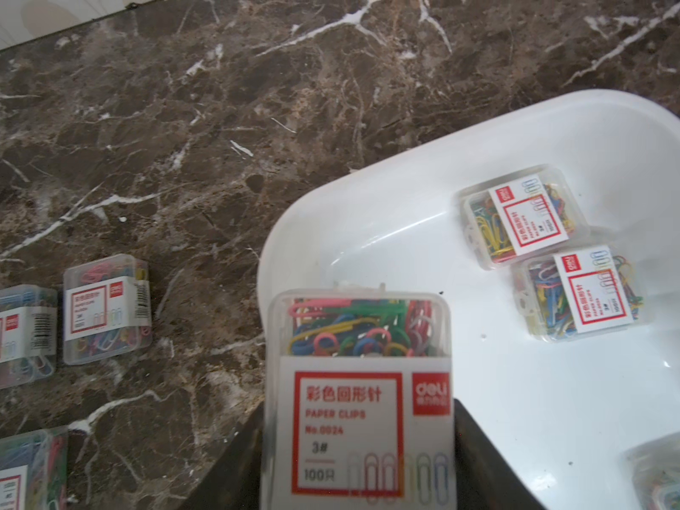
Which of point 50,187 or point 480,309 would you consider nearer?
point 480,309

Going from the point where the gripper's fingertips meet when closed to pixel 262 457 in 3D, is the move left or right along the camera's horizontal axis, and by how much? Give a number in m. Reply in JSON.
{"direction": "left", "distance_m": 0.027}

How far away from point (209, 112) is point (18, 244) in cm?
20.2

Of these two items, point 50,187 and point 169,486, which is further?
point 50,187

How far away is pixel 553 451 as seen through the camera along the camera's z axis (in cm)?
17.4

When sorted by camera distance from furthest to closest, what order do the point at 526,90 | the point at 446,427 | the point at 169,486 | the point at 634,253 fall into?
1. the point at 526,90
2. the point at 169,486
3. the point at 634,253
4. the point at 446,427

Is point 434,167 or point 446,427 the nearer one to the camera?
point 446,427

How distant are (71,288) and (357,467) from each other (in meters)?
0.261

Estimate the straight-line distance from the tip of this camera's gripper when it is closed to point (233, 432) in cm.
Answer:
16.0

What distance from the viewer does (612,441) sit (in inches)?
6.70

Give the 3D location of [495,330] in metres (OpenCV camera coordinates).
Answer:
(0.110, 0.049, 0.194)

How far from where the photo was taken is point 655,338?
177mm

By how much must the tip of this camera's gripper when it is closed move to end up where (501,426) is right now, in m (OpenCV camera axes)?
(0.101, 0.056, 0.087)

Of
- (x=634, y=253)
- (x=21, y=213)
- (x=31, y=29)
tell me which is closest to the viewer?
(x=634, y=253)

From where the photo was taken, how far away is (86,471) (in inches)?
8.78

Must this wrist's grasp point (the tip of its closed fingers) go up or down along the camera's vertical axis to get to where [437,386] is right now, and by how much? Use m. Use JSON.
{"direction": "up", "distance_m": 0.018}

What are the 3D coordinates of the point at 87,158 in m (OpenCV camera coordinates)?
(-0.235, -0.084, 0.282)

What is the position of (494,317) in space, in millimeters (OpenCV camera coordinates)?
(110, 41, 196)

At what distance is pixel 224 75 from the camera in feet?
0.919

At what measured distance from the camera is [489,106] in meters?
0.235

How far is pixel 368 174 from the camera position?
162mm

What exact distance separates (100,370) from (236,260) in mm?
132

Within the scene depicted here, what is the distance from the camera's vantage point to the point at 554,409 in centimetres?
17.9

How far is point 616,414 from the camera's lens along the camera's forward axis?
0.173 meters

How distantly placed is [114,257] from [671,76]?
1.532ft

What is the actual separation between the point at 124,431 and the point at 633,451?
35.0 centimetres

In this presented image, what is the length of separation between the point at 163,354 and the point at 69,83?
27.9 cm
